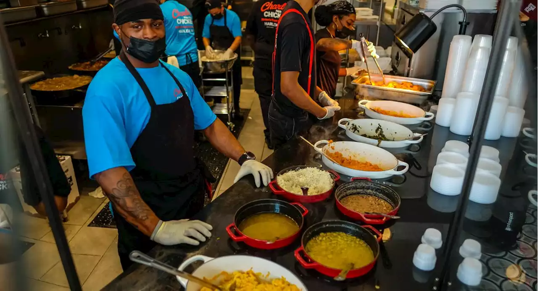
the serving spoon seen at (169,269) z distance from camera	1.119 meters
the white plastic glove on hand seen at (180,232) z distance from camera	1.340 meters
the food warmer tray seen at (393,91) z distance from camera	2.686 meters
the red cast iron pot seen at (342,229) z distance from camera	1.345 meters
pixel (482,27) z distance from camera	2.774 meters
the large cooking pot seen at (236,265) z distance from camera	1.207 meters
